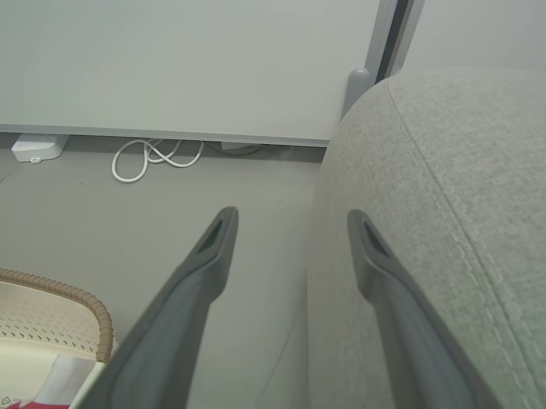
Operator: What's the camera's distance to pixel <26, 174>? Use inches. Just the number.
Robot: 25.2
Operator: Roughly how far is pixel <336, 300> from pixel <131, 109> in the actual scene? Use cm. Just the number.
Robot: 59.4
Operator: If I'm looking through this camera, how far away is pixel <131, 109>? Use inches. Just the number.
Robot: 23.5
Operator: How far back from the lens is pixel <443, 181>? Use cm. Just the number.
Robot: 13.3
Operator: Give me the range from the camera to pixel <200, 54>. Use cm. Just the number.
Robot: 51.3
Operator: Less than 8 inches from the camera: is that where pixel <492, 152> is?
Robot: yes
